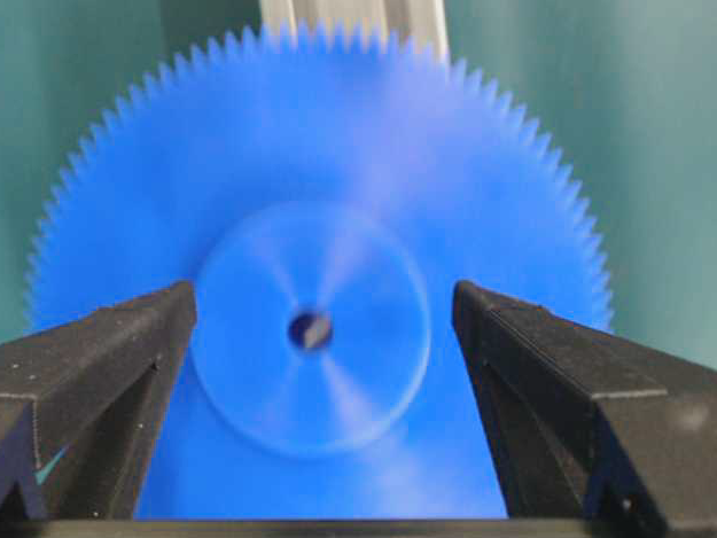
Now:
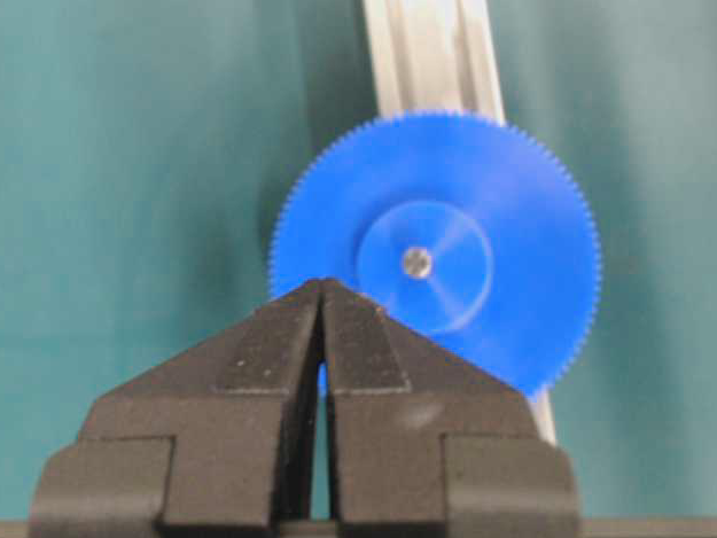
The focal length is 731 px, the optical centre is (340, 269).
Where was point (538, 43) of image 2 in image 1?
out of view
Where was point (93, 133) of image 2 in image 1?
out of view
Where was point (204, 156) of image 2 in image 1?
[27, 135]
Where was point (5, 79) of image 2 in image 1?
out of view
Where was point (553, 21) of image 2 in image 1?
out of view
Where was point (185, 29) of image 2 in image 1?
out of view
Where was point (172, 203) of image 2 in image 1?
out of view
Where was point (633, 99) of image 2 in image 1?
[628, 77]
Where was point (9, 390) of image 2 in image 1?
out of view
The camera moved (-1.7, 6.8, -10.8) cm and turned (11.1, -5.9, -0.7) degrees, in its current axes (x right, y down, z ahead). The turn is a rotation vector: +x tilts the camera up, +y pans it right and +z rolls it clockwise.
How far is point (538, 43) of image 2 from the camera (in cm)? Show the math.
Same point in image 1: out of view, so can't triangulate
Estimated depth ~ 37.7 cm
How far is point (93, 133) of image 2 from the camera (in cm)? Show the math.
Same point in image 1: out of view, so can't triangulate
Estimated depth ~ 43.7 cm
